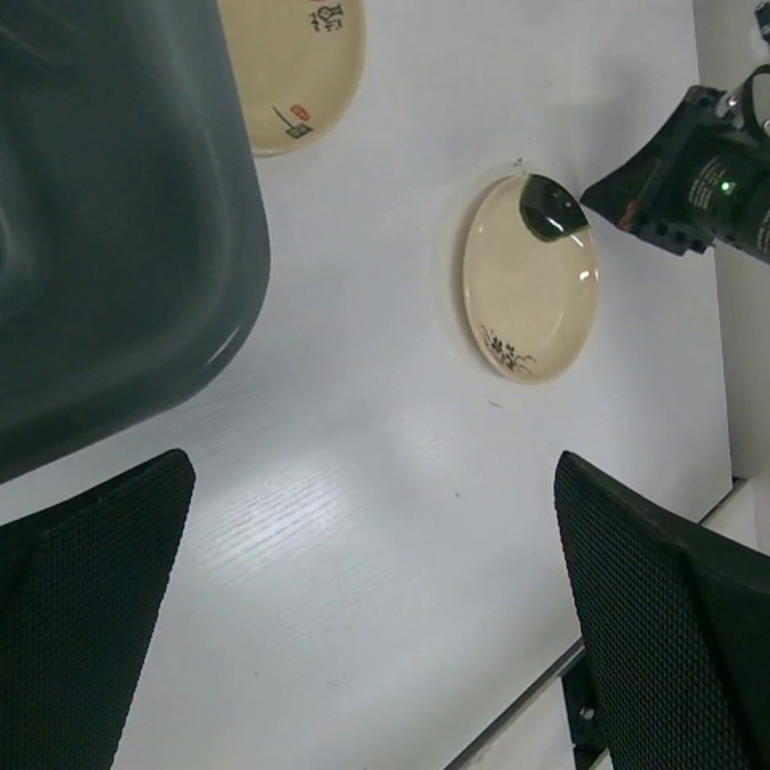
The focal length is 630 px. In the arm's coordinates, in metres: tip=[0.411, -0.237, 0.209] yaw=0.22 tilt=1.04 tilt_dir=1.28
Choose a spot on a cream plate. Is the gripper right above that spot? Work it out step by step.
Cream plate: pixel (295, 48)
Where the gripper would land: (123, 413)
Offset right in the image ≈ 0.086 m
Offset up in the image ≈ 0.193 m
Image right, in the arm's axes = (cos(yaw), sin(yaw)) = (cos(0.22), sin(0.22)) = (0.976, 0.218)
Image up, in the arm's axes = (-sin(yaw), cos(yaw)) = (-0.218, 0.976)
Move = offset right × image right + offset up × image up = 0.086 × (0.976, 0.218) + 0.193 × (-0.218, 0.976) = (0.042, 0.207) m
Target = tip + move = (0.411, -0.237) + (0.042, 0.207) = (0.453, -0.030) m
Distance to move = √(0.042² + 0.207²) = 0.211 m
Lined up (within 0.02 m)? 0.211 ≥ 0.02, so no
